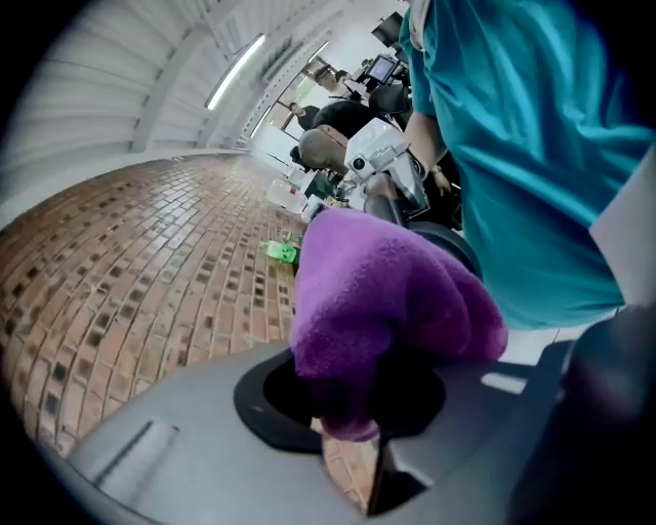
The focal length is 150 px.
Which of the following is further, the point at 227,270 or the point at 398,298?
the point at 227,270

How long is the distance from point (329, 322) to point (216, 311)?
0.56 metres

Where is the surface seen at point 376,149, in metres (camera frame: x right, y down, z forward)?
(0.061, -0.145, 0.176)

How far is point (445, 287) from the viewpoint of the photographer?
7.5cm

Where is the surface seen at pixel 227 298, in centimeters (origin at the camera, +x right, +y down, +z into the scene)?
(-38.6, 15.0, 50.6)

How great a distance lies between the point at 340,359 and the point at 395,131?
24.6 centimetres

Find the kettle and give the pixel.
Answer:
[455, 244]

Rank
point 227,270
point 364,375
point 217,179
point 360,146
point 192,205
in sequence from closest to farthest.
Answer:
point 364,375 < point 360,146 < point 227,270 < point 192,205 < point 217,179

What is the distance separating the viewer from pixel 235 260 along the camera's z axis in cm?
68.0

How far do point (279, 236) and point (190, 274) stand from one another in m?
0.76

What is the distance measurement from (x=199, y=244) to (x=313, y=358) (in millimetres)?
809

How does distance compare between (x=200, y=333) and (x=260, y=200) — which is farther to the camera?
(x=260, y=200)

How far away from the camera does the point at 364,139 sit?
188 millimetres

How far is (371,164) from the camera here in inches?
7.21

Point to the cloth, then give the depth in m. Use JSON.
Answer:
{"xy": [395, 303], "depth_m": 0.075}

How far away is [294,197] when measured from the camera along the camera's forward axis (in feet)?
4.78

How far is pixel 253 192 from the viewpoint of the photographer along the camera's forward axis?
1.63 meters

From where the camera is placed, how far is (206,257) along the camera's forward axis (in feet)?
1.88

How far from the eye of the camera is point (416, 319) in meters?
0.08
